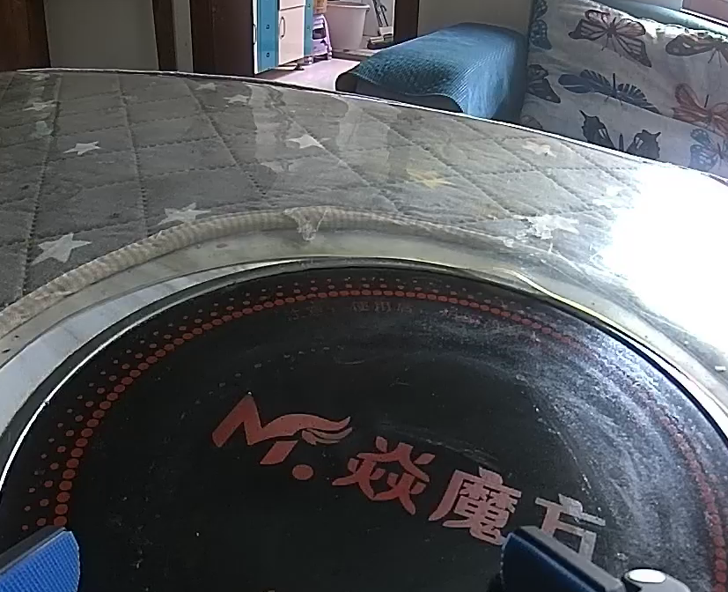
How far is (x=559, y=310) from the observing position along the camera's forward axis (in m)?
0.249

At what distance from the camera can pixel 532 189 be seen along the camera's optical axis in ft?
1.141

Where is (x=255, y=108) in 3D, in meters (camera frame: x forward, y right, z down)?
(0.436, -0.072, -0.131)

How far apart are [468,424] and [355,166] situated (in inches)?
7.73

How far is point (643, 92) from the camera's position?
1.417 m

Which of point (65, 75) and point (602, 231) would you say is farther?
point (65, 75)

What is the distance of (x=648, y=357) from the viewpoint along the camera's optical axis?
229 mm

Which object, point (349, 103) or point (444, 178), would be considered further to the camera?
point (349, 103)

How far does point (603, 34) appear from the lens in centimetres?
144.6

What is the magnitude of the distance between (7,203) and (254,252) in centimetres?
14.1

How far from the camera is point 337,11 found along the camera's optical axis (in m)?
3.649

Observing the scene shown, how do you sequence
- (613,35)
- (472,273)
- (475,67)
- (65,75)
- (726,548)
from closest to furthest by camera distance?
1. (726,548)
2. (472,273)
3. (65,75)
4. (475,67)
5. (613,35)

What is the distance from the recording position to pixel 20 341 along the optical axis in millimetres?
208

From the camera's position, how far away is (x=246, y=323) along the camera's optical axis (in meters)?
0.226

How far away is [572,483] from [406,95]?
40.83 inches

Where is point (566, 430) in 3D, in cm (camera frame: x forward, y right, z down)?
(19.2, 6.3, 4.0)

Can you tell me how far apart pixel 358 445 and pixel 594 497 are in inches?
2.74

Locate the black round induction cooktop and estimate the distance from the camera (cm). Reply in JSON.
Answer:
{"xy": [378, 440], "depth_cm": 18.2}
